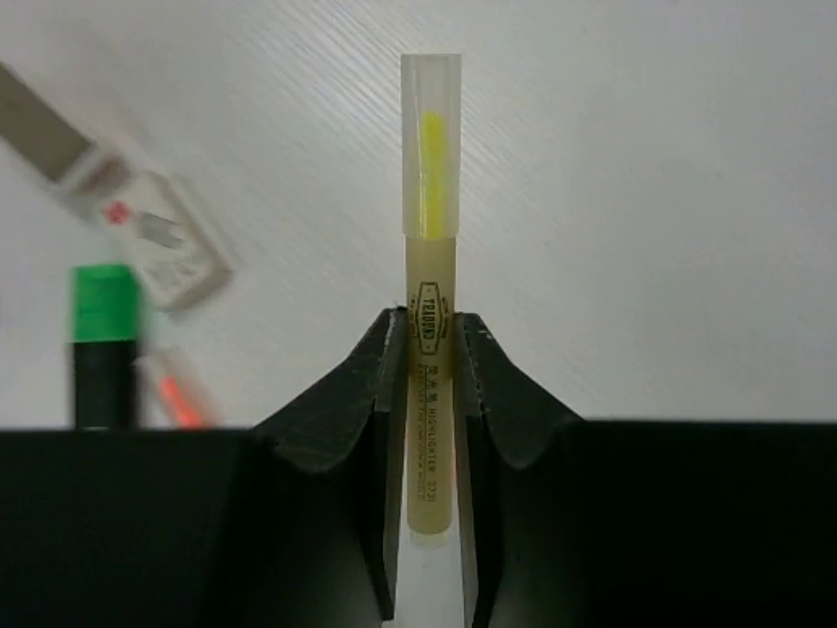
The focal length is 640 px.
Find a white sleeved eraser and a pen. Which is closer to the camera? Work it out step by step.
White sleeved eraser: pixel (172, 258), depth ≈ 26.0 cm
Pen: pixel (429, 75), depth ≈ 13.3 cm
Compare the depths: 13.3 < 26.0
Closer to the camera: pen
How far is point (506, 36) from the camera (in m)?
0.286
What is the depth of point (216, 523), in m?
0.033
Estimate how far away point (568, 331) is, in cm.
26.9
